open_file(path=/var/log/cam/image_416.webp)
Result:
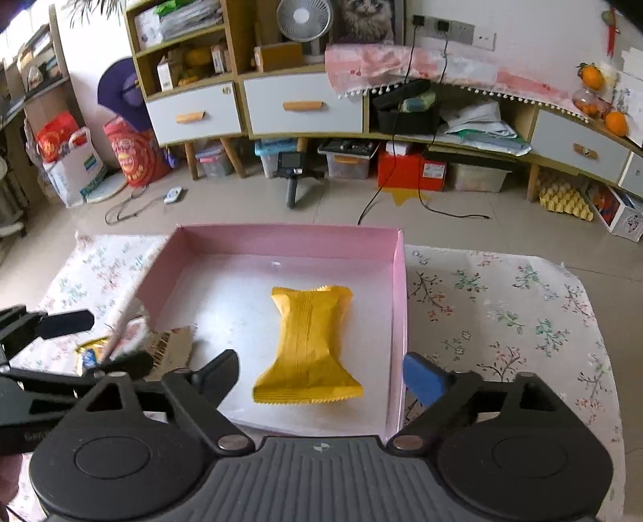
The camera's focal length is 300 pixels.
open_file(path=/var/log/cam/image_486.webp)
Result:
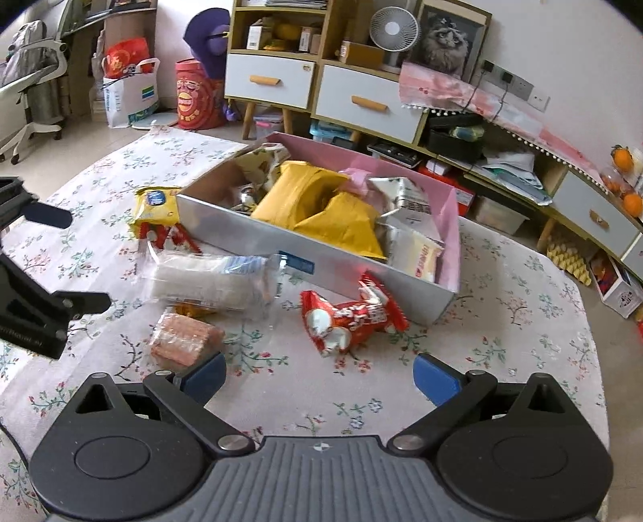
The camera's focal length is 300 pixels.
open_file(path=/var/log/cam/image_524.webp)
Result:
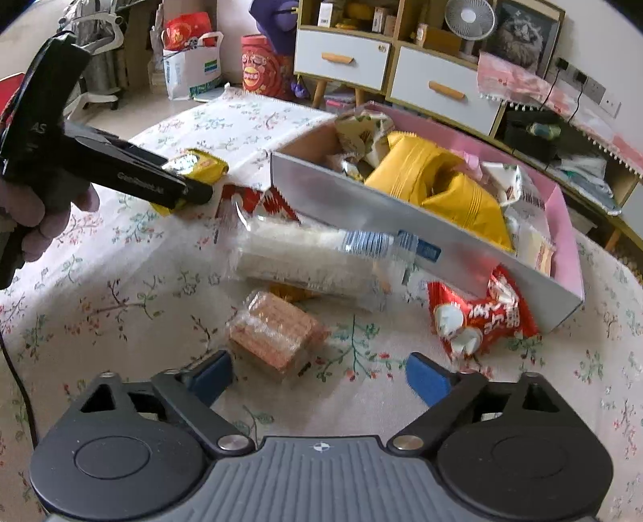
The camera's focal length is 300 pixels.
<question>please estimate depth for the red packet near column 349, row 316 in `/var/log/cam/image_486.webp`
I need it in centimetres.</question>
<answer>20.3 cm</answer>
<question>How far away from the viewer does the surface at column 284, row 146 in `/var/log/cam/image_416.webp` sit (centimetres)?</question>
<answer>94.0 cm</answer>
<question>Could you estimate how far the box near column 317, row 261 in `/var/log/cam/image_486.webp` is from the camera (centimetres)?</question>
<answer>23.2 cm</answer>
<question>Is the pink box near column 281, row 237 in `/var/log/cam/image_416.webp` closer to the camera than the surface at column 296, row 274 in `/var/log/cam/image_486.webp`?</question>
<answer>No</answer>
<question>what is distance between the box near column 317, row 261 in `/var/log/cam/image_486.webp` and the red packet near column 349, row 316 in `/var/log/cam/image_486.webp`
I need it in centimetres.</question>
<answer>5.5 cm</answer>
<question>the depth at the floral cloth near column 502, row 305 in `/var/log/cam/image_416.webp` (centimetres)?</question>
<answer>26.9 cm</answer>
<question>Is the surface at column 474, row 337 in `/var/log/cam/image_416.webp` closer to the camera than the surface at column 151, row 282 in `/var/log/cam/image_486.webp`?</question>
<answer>No</answer>
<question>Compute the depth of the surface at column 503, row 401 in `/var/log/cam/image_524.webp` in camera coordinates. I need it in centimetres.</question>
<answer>7.4 cm</answer>
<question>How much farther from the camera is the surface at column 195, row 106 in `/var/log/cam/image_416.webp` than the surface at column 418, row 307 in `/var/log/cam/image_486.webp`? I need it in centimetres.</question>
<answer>56.9 cm</answer>
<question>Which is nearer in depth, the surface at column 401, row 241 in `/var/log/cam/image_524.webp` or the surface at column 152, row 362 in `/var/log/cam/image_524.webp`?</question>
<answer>The surface at column 152, row 362 in `/var/log/cam/image_524.webp`</answer>
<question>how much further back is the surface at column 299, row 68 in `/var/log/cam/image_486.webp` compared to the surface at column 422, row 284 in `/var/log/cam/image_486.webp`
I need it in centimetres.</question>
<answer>63.2 cm</answer>
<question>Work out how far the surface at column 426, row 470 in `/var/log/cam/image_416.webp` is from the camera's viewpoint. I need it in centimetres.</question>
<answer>4.6 cm</answer>
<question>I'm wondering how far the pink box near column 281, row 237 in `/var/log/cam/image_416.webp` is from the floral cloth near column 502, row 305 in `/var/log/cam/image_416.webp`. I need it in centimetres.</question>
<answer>24.4 cm</answer>
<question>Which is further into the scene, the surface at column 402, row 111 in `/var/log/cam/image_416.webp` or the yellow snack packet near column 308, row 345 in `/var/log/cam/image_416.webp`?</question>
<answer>The surface at column 402, row 111 in `/var/log/cam/image_416.webp`</answer>
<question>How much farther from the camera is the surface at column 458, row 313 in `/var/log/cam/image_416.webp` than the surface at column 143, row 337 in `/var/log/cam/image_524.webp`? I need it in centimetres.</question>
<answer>10.9 cm</answer>
